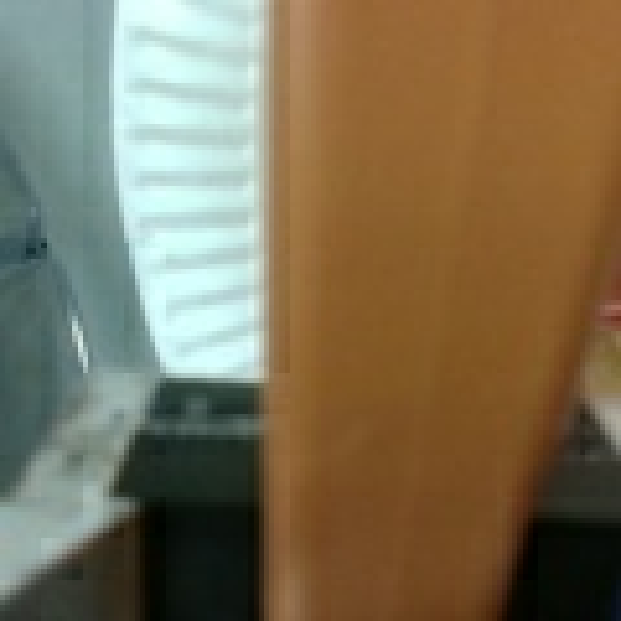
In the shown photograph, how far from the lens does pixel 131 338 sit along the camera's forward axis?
201 mm

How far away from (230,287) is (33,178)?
0.241 feet

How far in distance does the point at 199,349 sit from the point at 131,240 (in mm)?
27

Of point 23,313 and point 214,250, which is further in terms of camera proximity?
point 23,313

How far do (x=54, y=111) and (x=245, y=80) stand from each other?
0.214ft

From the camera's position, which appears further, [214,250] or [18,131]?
[18,131]

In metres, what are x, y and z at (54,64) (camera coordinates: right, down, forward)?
(-0.067, -0.064, 0.189)

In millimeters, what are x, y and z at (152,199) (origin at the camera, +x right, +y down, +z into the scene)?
(-38, -28, 162)

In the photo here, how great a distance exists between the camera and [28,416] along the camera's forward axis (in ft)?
0.723

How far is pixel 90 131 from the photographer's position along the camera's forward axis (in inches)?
7.41

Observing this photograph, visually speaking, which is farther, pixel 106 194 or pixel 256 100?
pixel 106 194

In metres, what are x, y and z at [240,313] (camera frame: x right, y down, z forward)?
(-0.020, -0.005, 0.166)

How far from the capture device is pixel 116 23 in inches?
6.00

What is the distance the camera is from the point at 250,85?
153mm

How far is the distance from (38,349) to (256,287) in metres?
0.081

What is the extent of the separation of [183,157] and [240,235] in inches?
0.75

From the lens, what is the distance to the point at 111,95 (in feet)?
0.597

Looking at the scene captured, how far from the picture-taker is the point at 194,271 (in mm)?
165

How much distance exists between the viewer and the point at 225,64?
5.95 inches

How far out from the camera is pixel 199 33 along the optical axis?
149 millimetres
